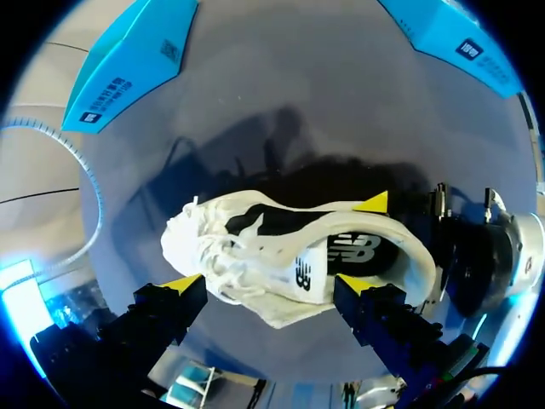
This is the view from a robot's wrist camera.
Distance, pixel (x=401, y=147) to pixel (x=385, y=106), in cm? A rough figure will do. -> 6cm
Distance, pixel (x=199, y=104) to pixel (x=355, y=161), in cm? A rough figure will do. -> 23cm
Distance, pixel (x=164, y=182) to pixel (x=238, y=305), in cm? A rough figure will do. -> 23cm
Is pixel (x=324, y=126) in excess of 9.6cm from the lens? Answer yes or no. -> Yes.
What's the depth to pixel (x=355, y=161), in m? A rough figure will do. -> Depth: 0.19m.
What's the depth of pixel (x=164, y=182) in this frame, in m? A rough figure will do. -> Depth: 0.25m.
